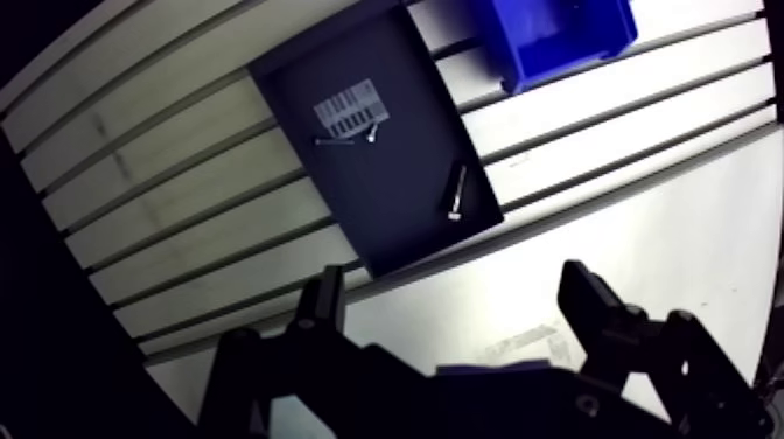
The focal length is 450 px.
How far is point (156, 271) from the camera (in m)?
0.419
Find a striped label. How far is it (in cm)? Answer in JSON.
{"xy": [349, 109], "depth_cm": 35.0}
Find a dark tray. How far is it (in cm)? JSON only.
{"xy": [397, 234], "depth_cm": 39.6}
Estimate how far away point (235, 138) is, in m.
0.371
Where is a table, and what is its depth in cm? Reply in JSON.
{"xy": [606, 152], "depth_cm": 37.1}
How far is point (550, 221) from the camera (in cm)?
39.8
